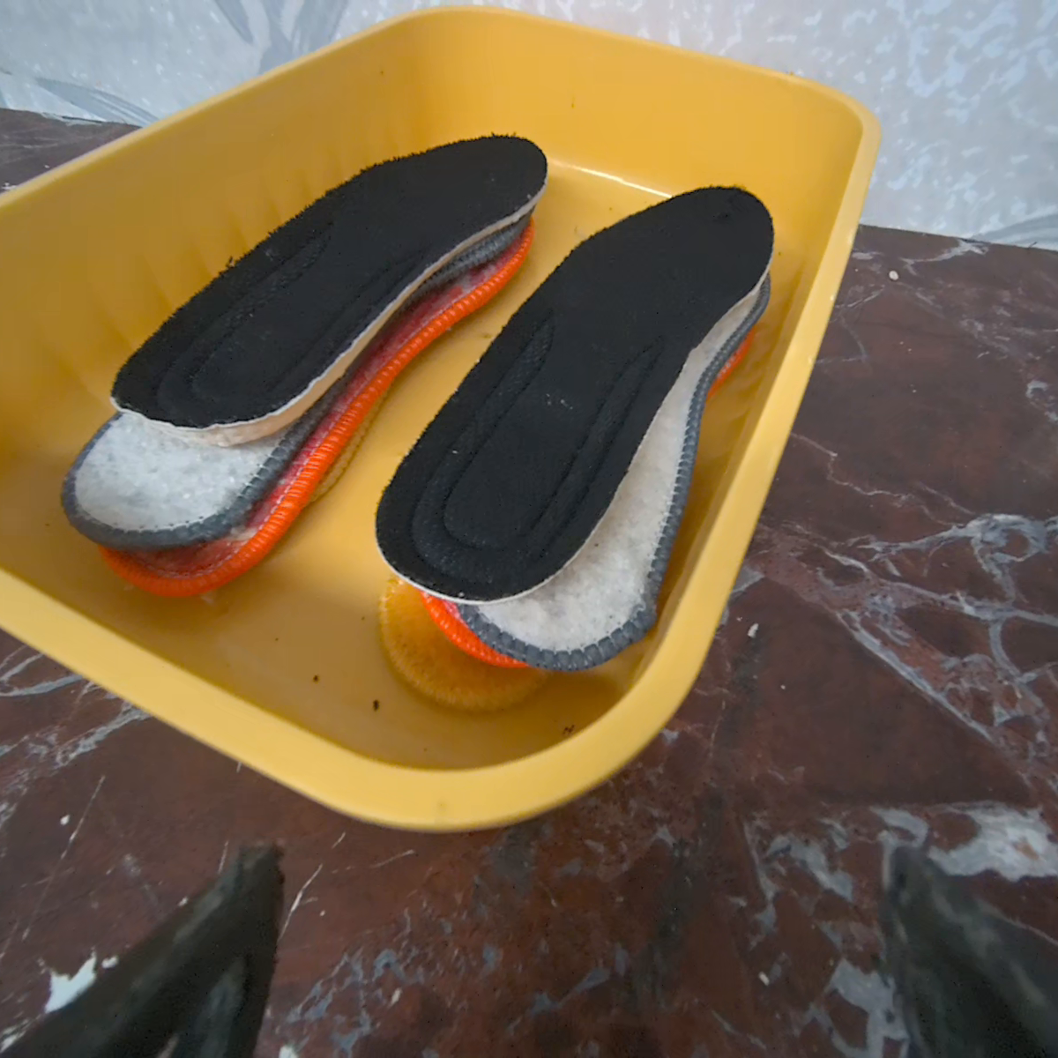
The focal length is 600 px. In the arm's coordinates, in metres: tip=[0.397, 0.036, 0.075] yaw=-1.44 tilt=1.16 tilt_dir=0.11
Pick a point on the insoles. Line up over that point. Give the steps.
Insoles: pixel (574, 393)
Spot straight below the gripper: (564, 938)
Gap right in the image ≈ -0.002 m
Gap up in the image ≈ 0.139 m
Image right, in the arm's axes = (cos(yaw), sin(yaw)) = (cos(-1.44), sin(-1.44)) = (0.130, -0.991)
Image up, in the arm's axes = (-sin(yaw), cos(yaw)) = (0.991, 0.130)
Move = gap right · image right + gap up · image up = -0.002 · (0.130, -0.991) + 0.139 · (0.991, 0.130) = (0.137, 0.020) m
Target = tip + move = (0.397, 0.036) + (0.137, 0.020) = (0.534, 0.056) m
Distance to move = √(0.137² + 0.020²) = 0.138 m
Lined up before the move (within 0.02 m)? 0.138 ≥ 0.02, so no
